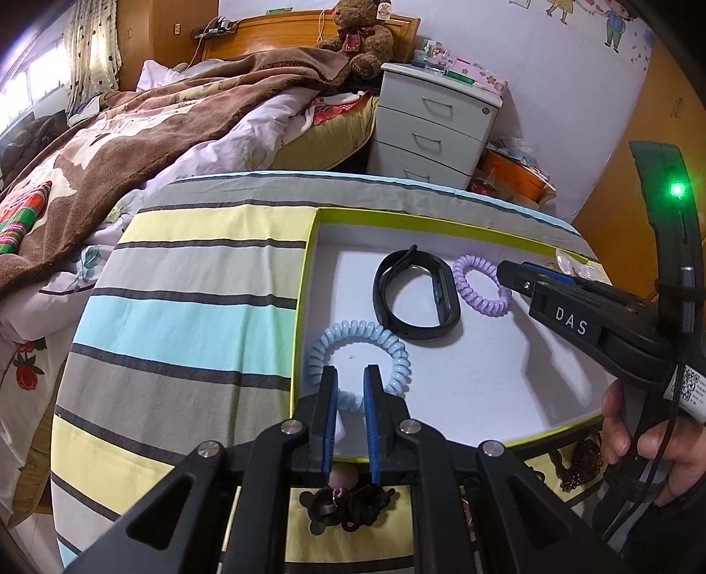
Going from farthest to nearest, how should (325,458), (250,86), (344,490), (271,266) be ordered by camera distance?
(250,86) → (271,266) → (344,490) → (325,458)

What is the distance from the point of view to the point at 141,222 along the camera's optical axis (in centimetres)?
19.8

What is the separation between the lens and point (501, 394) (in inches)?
5.79

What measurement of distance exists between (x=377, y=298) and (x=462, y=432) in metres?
0.094

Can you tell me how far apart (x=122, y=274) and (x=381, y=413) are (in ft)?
0.720

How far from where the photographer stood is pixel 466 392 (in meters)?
0.146

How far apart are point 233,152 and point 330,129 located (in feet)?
1.304

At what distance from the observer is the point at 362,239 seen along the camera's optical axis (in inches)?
7.68

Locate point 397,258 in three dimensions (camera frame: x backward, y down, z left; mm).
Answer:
(-177, -30, -32)

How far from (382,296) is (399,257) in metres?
0.035

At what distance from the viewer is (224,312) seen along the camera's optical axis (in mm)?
158

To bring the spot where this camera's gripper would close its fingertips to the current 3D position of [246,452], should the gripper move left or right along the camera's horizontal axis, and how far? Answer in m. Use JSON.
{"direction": "left", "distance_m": 0.032}

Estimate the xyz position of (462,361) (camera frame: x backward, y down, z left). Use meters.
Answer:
(-0.157, 0.036, -0.071)

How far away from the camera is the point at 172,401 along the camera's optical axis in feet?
0.402

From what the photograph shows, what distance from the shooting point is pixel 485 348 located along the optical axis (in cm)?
16.5

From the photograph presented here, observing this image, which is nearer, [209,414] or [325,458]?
[325,458]

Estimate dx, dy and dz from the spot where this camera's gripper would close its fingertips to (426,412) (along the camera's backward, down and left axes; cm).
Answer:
(-0.7, 2.5, -4.3)

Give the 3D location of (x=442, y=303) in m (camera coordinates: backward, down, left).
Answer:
(-0.164, 0.000, -0.059)

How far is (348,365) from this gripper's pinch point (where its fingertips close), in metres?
0.018

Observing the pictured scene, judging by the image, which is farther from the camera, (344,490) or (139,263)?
(139,263)

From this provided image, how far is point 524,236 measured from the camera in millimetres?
253

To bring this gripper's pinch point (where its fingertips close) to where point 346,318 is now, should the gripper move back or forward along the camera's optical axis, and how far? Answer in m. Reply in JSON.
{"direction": "forward", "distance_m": 0.035}

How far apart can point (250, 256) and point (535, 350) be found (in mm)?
224

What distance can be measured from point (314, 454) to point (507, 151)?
1308mm

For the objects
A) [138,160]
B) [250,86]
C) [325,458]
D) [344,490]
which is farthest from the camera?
[250,86]

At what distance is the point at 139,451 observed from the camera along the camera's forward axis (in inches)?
3.99

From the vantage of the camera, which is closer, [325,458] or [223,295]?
[325,458]
